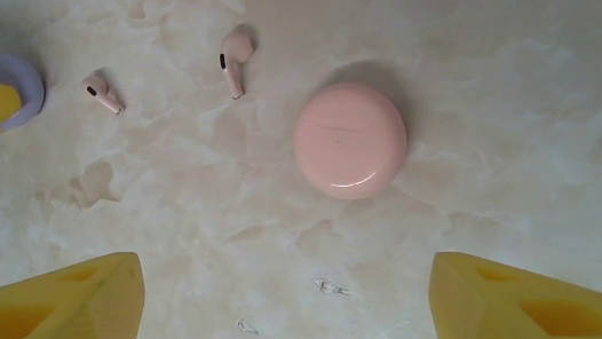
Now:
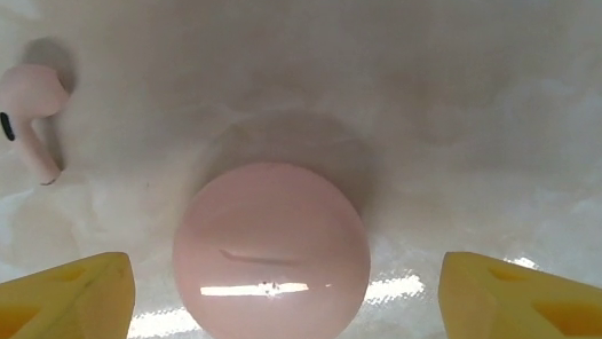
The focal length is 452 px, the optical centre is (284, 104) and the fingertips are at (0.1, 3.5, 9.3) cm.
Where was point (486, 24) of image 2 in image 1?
[490, 6]
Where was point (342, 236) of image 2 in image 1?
[390, 125]
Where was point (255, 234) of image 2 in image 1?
[337, 113]
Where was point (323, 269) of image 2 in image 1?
[374, 136]
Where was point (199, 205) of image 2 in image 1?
[310, 105]
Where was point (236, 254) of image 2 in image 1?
[325, 125]
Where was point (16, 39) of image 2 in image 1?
[231, 23]
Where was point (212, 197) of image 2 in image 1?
[317, 100]
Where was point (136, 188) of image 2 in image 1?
[280, 105]
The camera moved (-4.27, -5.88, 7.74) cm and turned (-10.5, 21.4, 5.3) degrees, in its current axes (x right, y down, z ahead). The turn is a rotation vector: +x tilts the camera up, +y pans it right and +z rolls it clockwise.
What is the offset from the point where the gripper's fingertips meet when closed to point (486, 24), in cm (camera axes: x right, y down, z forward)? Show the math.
Match in image 1: (490, 6)
Lens distortion: small
Without the rotation = (490, 6) rotated by (10.5, -21.4, -5.3) degrees = (301, -84)
Parallax in x = 301 - 486 = -185 px
Pixels from centre = 301 - 284 = 17 px
Depth = (focal length * move right - pixels from centre * move ahead) / parallax = (452 * (-4.27) - 17 * 7.74) / (-185) = (-1930.04 - 131.58) / (-185) = -2061.62 / (-185) = 11.1 cm
Right of the camera = (x - centre x) * depth / focal length = (486 - 284) * 11.1 / 452 = 5.0 cm
Down from the camera = (y - centre y) * depth / focal length = (24 - 104) * 11.1 / 452 = -2.0 cm
From the fingertips = (right, down, depth) - fingertips = (5.0, -2.0, 11.1) - (0.1, 3.5, 9.3) = (4.9, -5.5, 1.8) cm
Between the fingers? no
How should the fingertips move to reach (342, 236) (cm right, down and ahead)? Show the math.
Match in image 1: (390, 125)
Lens distortion: small
Without the rotation = (390, 125) rotated by (10.5, -21.4, -5.3) degrees = (216, 39)
Parallax in y = 39 - 236 = -197 px
Pixels from centre = 39 - 104 = -65 px
Depth = (focal length * move down - pixels from centre * move ahead) / parallax = (452 * (-5.88) - (-65) * 7.74) / (-197) = (-2657.76 - (-503.1)) / (-197) = -2154.66 / (-197) = 10.9 cm
Right of the camera = (x - centre x) * depth / focal length = (342 - 284) * 10.9 / 452 = 1.4 cm
Down from the camera = (y - centre y) * depth / focal length = (236 - 104) * 10.9 / 452 = 3.2 cm
From the fingertips = (right, down, depth) - fingertips = (1.4, 3.2, 10.9) - (0.1, 3.5, 9.3) = (1.3, -0.3, 1.6) cm
Between the fingers? no
